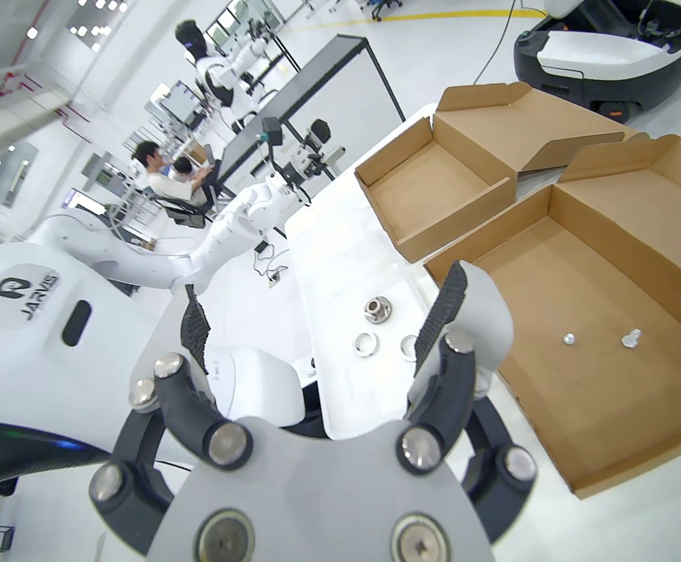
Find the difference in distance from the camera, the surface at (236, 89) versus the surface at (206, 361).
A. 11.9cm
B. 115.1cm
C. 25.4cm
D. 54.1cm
B. 115.1cm
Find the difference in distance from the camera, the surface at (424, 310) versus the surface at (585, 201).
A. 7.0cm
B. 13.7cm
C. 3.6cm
B. 13.7cm
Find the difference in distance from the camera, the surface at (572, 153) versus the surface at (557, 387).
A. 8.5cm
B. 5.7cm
A. 8.5cm
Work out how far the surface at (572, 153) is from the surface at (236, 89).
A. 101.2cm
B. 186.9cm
B. 186.9cm
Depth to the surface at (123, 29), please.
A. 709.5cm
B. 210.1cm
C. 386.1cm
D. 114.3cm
C. 386.1cm
